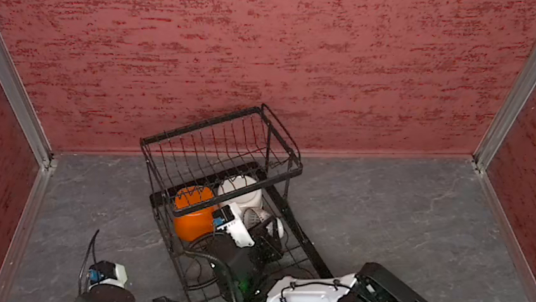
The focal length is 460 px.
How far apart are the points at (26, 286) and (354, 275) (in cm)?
72.5
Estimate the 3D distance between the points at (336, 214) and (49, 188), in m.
0.736
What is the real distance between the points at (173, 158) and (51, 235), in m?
0.385
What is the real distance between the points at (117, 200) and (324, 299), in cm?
68.3
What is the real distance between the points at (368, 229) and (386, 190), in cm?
14.5
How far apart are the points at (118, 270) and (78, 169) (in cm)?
60.9
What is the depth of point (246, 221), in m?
1.037
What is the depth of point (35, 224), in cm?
111.2
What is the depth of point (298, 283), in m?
0.706
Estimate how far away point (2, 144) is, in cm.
106.8
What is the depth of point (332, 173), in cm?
121.0
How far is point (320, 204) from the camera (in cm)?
114.0
